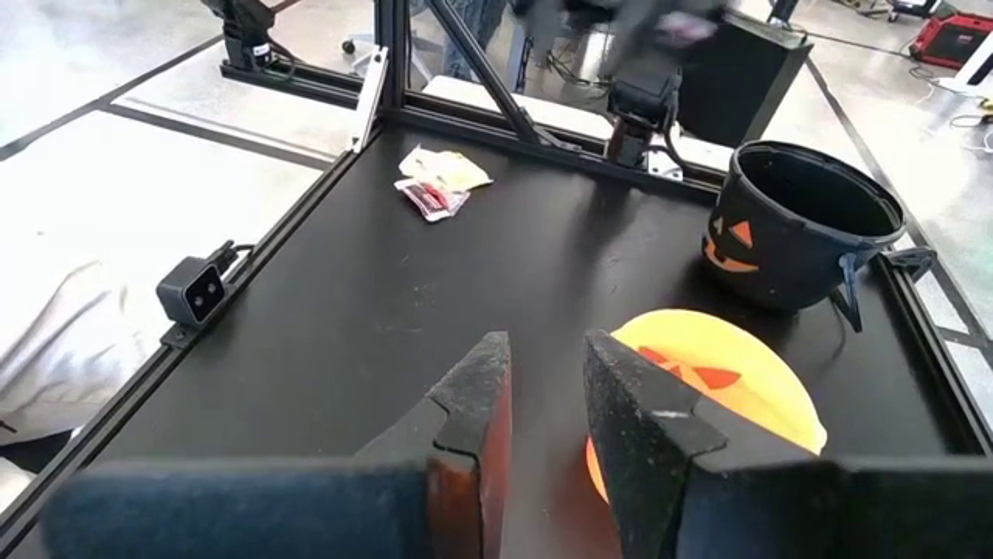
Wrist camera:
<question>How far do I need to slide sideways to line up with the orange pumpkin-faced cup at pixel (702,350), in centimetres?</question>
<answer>Approximately 15.4 centimetres right.</answer>
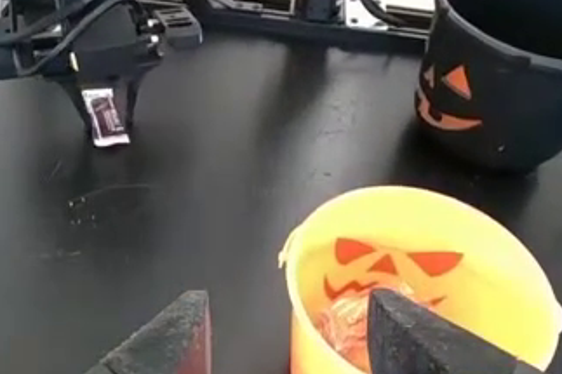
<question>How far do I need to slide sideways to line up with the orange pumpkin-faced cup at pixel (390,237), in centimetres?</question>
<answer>Approximately 9.3 centimetres right.</answer>
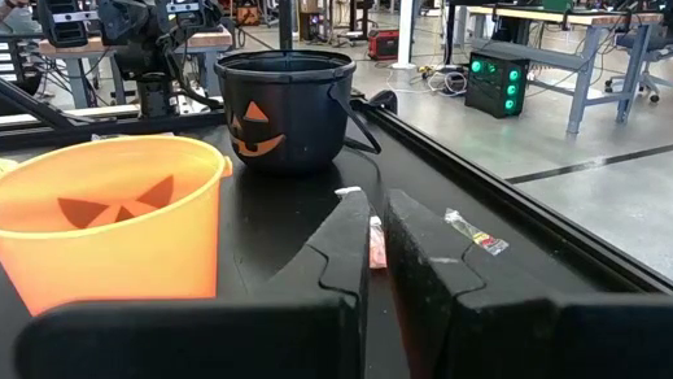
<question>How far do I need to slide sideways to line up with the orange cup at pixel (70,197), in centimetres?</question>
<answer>Approximately 21.0 centimetres left.</answer>
